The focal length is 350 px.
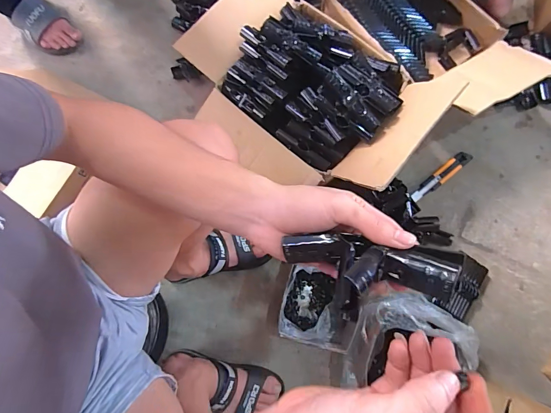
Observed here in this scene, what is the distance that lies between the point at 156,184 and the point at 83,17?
2.879ft

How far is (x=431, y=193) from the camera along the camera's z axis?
802 mm

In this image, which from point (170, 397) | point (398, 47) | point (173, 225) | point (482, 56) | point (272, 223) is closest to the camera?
point (272, 223)

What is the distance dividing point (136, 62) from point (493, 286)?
1011 mm

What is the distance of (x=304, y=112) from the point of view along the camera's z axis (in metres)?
0.692

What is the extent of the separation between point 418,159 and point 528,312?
0.409 m

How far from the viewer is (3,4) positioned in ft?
2.701

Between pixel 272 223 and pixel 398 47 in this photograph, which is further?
pixel 398 47

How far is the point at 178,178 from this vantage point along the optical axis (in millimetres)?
322

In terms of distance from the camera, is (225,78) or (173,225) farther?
(225,78)

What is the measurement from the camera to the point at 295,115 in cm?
69.7

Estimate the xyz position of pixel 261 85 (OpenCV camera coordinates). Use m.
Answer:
(-0.028, -0.248, 0.708)

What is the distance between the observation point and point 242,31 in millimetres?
716

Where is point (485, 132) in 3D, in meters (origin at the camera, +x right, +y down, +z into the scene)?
(0.509, -0.179, 0.838)

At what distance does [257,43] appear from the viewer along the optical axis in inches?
27.70

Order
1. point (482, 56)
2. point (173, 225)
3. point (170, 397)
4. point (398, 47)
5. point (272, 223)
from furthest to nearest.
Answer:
point (398, 47) > point (482, 56) > point (170, 397) > point (173, 225) > point (272, 223)

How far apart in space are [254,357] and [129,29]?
87.4 centimetres

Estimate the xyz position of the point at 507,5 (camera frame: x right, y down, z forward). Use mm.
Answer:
(551, -479, 821)

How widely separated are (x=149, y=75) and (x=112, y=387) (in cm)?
72.2

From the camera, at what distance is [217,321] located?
77.1 cm

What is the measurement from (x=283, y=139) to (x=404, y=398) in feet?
1.902

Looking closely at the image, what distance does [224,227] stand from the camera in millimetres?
327

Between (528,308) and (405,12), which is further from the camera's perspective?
(405,12)
